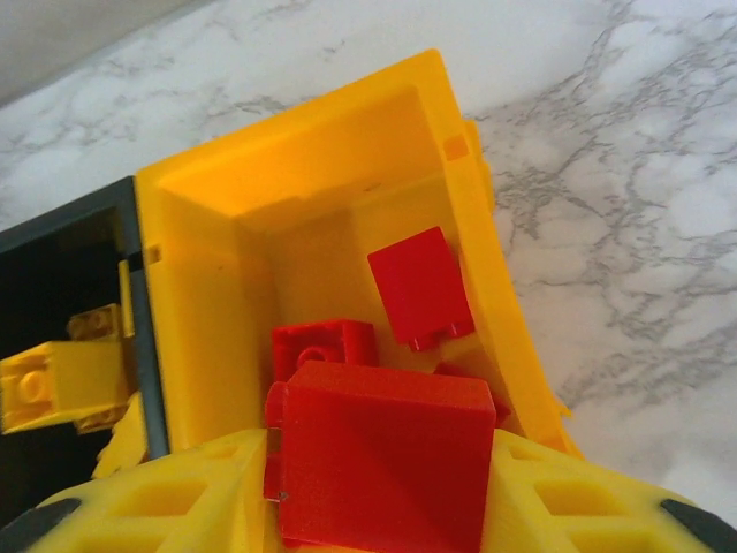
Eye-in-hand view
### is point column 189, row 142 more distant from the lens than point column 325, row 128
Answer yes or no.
Yes

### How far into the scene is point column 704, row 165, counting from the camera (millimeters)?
181

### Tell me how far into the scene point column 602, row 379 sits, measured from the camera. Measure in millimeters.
184

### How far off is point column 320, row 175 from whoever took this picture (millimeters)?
184

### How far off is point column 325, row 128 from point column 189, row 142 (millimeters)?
146

